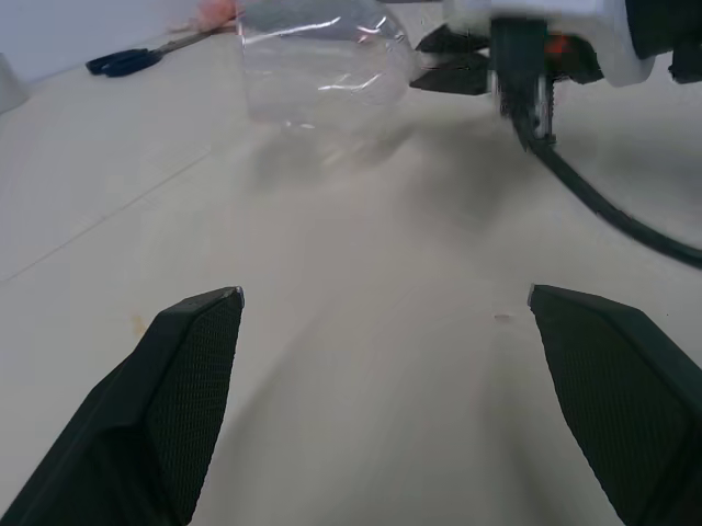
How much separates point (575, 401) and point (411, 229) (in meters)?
0.131

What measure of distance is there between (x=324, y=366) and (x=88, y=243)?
0.533 feet

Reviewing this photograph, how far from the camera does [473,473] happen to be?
11.3 cm

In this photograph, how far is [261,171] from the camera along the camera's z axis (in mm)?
270

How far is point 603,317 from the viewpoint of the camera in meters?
0.075

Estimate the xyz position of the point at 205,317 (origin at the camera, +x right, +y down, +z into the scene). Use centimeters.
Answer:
(-2.7, 0.9, 7.9)

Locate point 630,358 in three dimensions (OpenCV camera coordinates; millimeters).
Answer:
(44, 15, 67)

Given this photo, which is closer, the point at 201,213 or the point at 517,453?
the point at 517,453

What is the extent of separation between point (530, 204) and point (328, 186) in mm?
108

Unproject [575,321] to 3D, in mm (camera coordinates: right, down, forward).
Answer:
(43, 11, 83)

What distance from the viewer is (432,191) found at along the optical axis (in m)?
0.227

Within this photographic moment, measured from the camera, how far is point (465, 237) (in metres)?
0.194

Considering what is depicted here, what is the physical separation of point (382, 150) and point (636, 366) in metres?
0.223

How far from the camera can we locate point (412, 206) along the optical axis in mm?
220

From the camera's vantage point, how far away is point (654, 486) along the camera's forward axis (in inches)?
2.46

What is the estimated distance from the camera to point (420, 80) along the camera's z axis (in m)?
0.242

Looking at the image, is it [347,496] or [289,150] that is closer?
[347,496]

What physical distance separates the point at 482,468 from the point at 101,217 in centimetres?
24.2

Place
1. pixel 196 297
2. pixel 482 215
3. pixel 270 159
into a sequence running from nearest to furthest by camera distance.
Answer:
pixel 196 297 → pixel 482 215 → pixel 270 159

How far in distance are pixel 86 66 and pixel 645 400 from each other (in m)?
0.667

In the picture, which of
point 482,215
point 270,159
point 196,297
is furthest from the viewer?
point 270,159

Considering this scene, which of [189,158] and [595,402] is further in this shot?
[189,158]

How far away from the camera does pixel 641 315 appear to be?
0.074 meters
